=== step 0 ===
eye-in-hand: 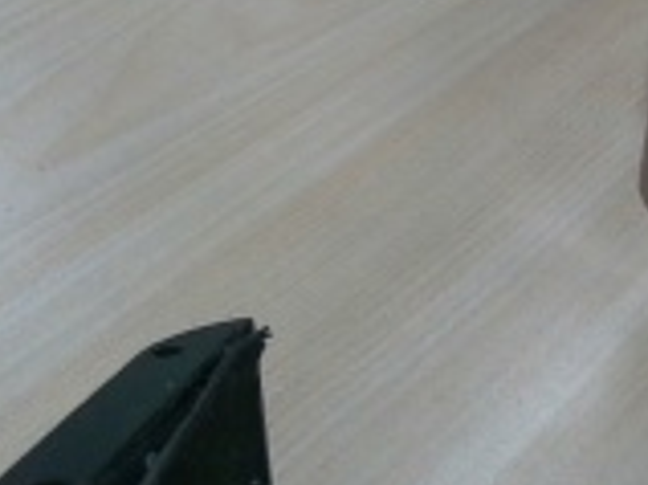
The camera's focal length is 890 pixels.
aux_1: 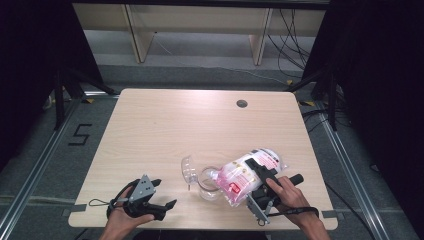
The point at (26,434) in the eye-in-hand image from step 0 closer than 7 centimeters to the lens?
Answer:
no
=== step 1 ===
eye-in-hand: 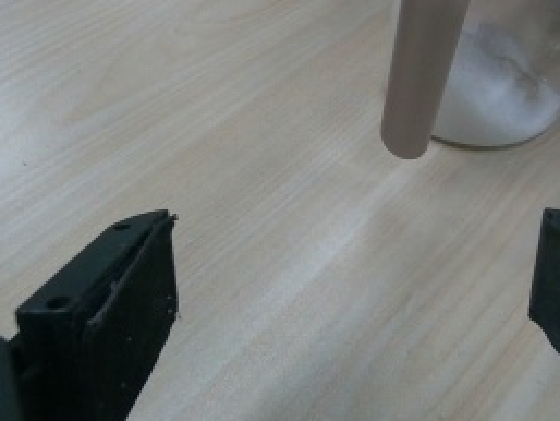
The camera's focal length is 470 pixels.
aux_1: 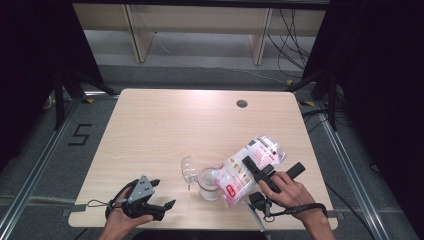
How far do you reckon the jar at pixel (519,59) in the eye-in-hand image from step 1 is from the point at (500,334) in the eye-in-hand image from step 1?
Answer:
9.5 centimeters
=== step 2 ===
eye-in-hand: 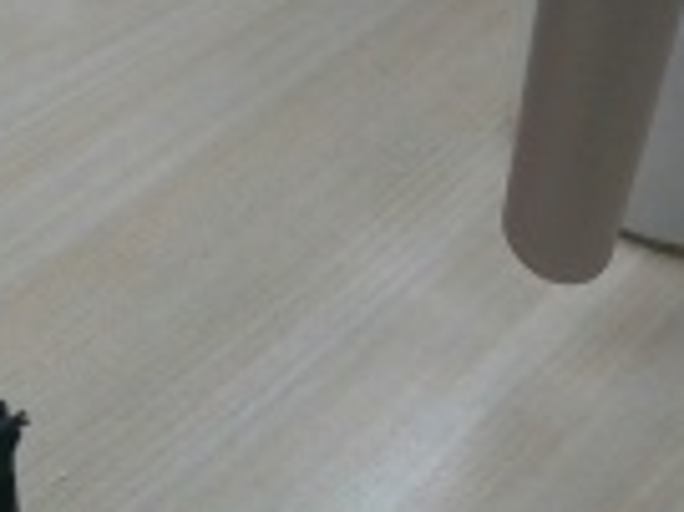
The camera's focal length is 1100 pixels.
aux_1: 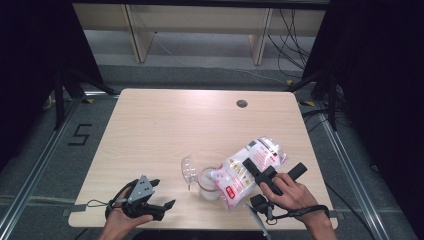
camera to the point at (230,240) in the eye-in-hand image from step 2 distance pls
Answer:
20.6 centimeters
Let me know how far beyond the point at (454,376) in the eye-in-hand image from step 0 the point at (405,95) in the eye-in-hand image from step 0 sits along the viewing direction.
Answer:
5.6 centimeters
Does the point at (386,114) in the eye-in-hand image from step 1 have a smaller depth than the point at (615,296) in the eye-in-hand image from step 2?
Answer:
yes
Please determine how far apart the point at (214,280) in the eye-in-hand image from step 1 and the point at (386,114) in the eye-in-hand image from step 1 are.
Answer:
8.1 centimeters
